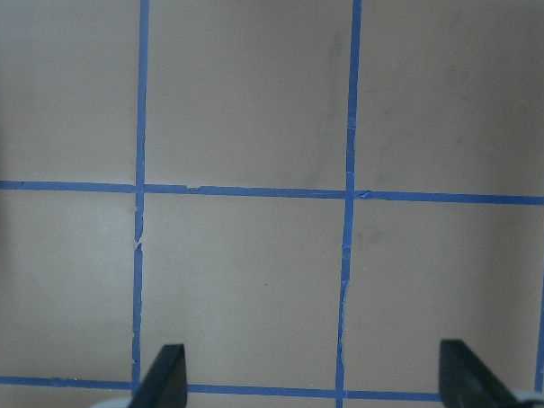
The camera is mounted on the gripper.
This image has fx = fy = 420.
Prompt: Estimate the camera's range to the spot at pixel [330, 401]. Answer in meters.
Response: 0.497 m.

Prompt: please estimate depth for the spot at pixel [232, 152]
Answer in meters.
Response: 0.480 m.

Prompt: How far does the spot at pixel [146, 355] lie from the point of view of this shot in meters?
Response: 0.498 m.

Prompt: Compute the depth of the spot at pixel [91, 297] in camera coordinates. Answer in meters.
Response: 0.495 m.

